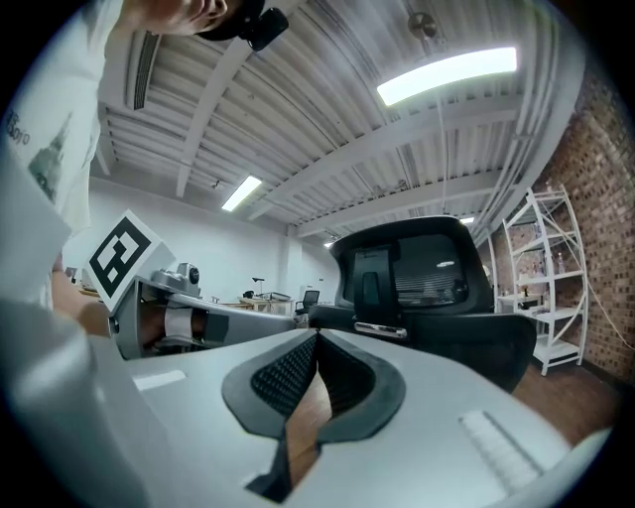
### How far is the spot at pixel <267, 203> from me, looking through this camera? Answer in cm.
I'd estimate 319 cm.

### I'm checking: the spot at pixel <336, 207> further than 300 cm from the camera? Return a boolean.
true

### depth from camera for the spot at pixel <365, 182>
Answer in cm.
Maybe 275 cm.

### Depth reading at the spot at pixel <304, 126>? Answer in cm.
Depth: 168 cm.

